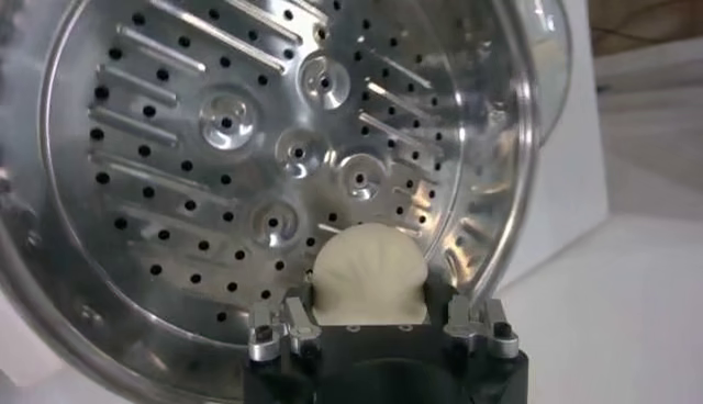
How far from the camera would you say the perforated tray at [232, 154] is?

9.3 in

Work out whether the baozi at [366, 275] or the spot at [378, 112] is the more distant one.

the spot at [378, 112]

please estimate depth for the spot at [110, 264]

8.4 in

Identify whichever of the spot at [101, 51] and the spot at [575, 326] lies farther from the camera.

the spot at [575, 326]

